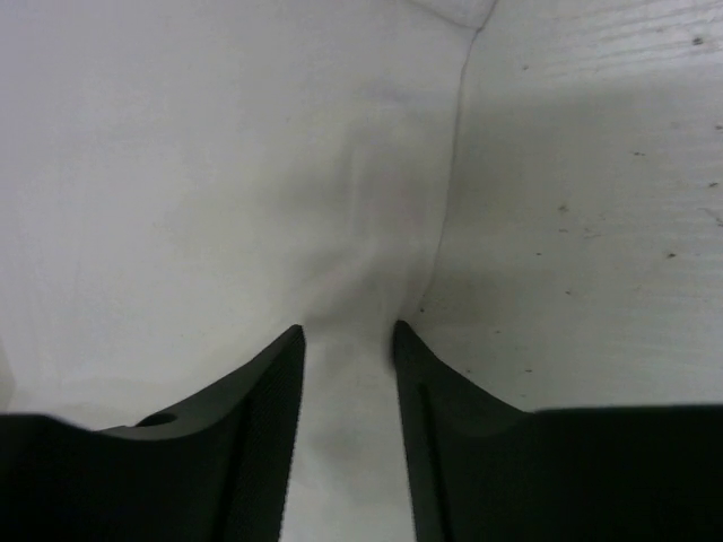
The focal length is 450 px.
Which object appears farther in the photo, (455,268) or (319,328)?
(319,328)

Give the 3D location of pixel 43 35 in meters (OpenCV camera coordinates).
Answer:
(-0.141, -0.106, 0.194)

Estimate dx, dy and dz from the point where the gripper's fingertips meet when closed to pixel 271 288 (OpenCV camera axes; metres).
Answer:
(-0.031, -0.014, 0.025)

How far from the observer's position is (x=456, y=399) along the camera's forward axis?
84 mm

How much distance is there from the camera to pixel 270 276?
0.172 metres

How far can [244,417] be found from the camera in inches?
3.42

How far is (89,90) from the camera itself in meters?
0.191

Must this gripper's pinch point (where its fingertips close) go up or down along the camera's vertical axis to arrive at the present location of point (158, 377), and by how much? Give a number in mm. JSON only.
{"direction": "down", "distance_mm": 35}

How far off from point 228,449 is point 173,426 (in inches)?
0.49

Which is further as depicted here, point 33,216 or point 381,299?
point 33,216

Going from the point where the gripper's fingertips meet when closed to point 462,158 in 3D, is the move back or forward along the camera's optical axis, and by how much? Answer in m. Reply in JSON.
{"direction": "back", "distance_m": 0.026}

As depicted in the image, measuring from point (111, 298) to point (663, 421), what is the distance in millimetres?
255

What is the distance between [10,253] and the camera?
27.6 cm

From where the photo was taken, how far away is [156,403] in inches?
9.62

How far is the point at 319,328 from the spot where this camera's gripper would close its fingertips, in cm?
2.3

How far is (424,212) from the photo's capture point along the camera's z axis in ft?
0.439

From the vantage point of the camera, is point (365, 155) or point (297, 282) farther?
point (297, 282)

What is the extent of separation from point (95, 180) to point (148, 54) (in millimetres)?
72

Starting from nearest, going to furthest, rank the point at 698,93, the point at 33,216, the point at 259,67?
the point at 698,93, the point at 259,67, the point at 33,216

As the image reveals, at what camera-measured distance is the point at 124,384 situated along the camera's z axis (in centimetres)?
25.6

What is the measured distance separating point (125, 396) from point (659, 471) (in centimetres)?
28.6

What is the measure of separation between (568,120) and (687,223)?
37 millimetres

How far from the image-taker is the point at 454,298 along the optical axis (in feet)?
0.453

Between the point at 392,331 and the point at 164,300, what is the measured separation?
120 mm

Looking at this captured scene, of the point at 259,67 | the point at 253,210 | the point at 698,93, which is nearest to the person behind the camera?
the point at 698,93

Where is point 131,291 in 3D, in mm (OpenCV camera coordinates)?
(-117, 8, 222)

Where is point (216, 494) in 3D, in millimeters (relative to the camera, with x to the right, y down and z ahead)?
(-24, 35, 71)
